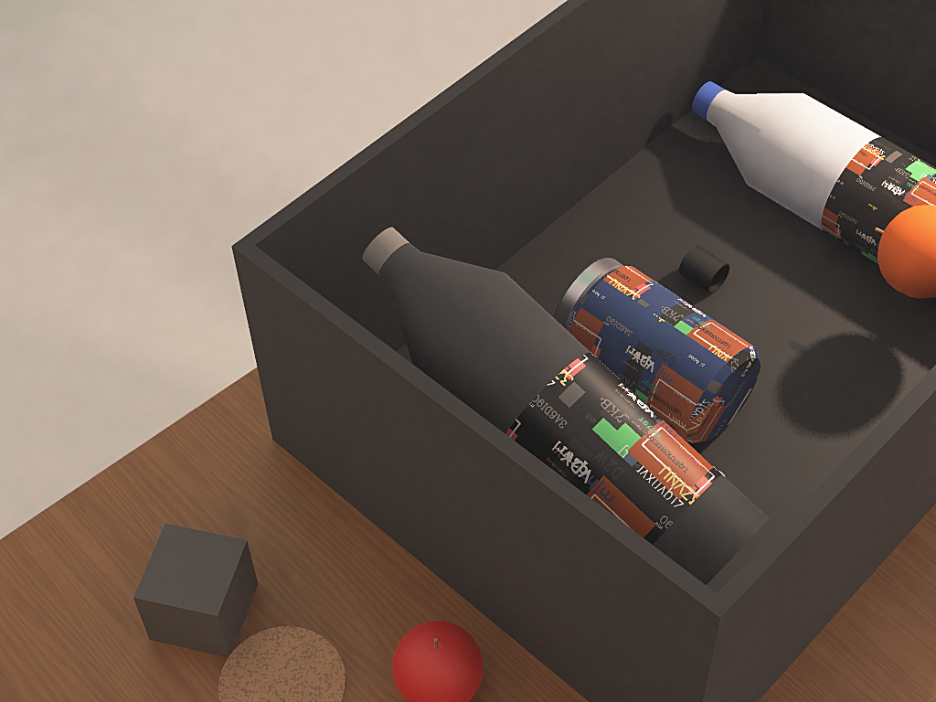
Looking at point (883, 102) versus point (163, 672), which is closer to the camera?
point (163, 672)

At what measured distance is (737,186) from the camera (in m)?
1.343

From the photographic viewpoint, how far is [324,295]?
1.119 meters

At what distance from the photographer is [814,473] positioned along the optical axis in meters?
1.161

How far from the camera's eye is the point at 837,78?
4.548ft

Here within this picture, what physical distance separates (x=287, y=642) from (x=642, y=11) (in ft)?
1.832

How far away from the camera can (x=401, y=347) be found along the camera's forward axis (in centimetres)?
124.3

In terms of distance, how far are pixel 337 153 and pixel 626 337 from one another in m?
1.538

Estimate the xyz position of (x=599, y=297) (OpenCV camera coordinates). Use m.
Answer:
(0.097, -0.040, 1.164)

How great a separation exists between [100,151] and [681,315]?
170.0 cm

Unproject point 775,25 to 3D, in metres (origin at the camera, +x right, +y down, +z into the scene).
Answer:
(0.275, -0.291, 1.402)

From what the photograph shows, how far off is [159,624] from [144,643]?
0.103 feet

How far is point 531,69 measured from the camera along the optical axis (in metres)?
1.160

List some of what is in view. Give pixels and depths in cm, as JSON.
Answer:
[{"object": "cap", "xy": [704, 269], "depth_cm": 125.3}, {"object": "cube", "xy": [196, 590], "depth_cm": 104.8}]

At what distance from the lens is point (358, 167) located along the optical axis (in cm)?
106.3

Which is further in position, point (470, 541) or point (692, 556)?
point (470, 541)

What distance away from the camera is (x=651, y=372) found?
1.138 metres
